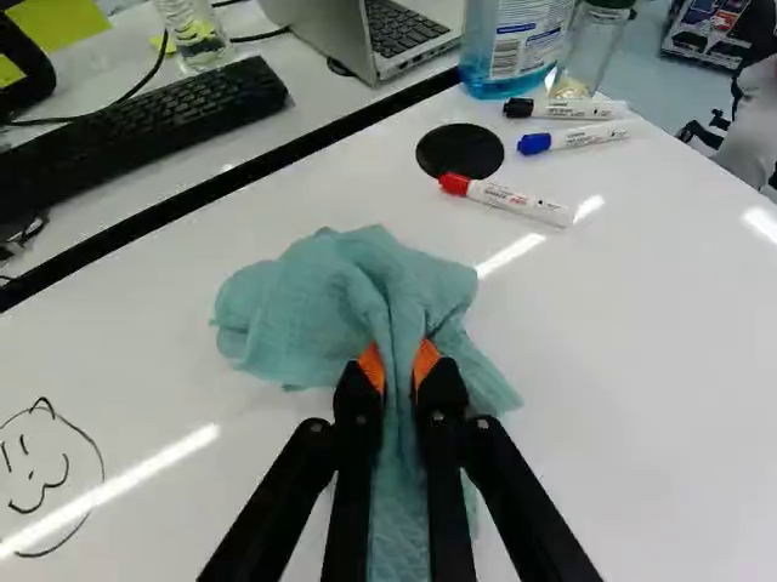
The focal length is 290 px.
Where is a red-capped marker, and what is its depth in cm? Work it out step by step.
Position in the image: (516, 200)
Opposite edges: (439, 178), (572, 218)
Apparent size = √((572 − 439)² + (218 − 178)²) = 139 px
Physical size ≈ 12.1 cm
Distance from the camera = focal length × physical size / apparent size = 290 × 12.1 / 139 = 25.2 cm
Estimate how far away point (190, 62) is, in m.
0.38
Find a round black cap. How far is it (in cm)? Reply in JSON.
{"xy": [460, 150], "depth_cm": 29.7}
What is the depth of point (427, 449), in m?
0.11
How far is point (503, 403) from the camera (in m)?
0.18
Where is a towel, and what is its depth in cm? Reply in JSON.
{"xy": [310, 297], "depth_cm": 17.9}
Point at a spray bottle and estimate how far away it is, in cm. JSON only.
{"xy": [498, 50], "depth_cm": 28.7}
